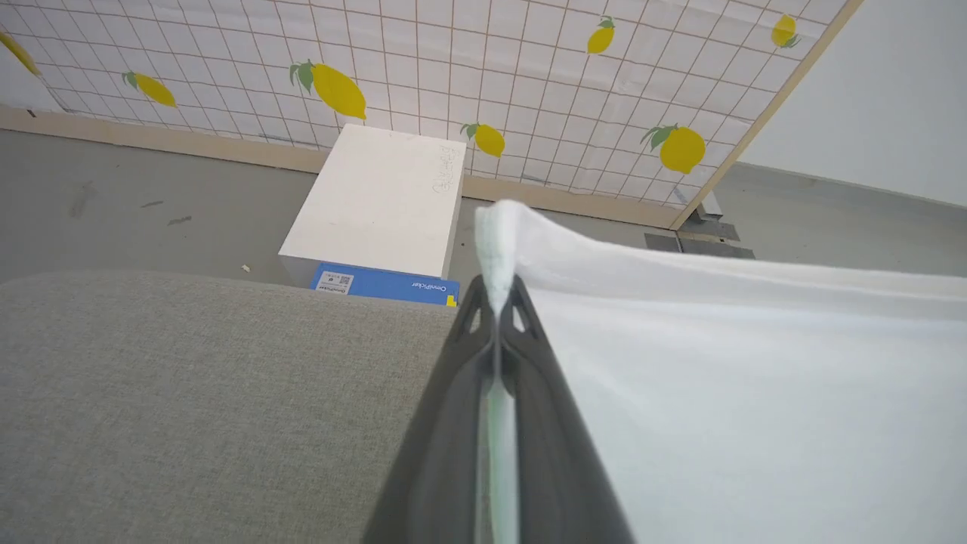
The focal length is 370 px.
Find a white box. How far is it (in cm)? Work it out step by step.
Pixel: (381, 206)
Edges: (305, 201), (454, 226)
Apparent size = √((454 − 305)² + (226 − 201)²) = 151 px
Real size ≈ 23.3 cm
Depth = focal length × real size / apparent size = 370 × 23.3 / 151 = 57.1 cm
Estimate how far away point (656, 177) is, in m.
0.716
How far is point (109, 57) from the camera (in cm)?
60.2
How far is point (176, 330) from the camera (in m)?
0.223
